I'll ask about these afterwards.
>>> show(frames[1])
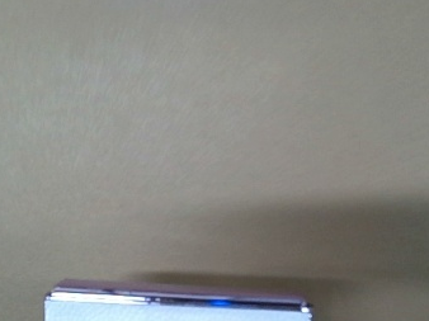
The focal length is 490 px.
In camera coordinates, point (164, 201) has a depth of 18.0 centimetres.
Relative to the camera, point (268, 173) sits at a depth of 17.6 centimetres.
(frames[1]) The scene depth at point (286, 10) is 17.6 centimetres.
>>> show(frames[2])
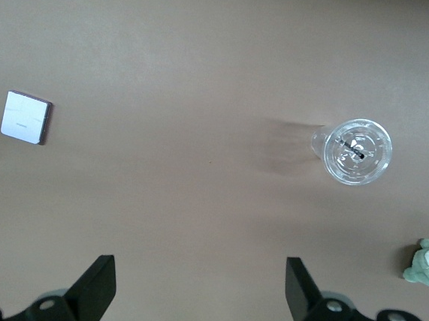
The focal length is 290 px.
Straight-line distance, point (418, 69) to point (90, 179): 66.5 centimetres.
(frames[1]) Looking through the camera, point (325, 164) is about 17.4 centimetres away.
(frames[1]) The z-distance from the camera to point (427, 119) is 17.0 centimetres.
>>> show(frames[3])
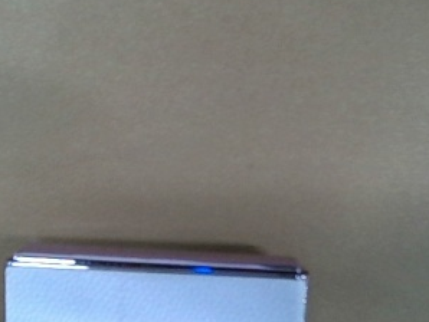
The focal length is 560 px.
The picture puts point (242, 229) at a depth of 15.3 centimetres.
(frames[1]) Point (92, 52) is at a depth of 18.4 centimetres.
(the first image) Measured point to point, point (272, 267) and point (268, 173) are 3.4 centimetres apart.
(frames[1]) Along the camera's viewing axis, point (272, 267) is 17.5 centimetres out.
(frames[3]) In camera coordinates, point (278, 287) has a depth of 13.4 centimetres.
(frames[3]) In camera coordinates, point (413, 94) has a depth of 15.3 centimetres.
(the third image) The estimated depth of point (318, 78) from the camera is 15.1 centimetres.
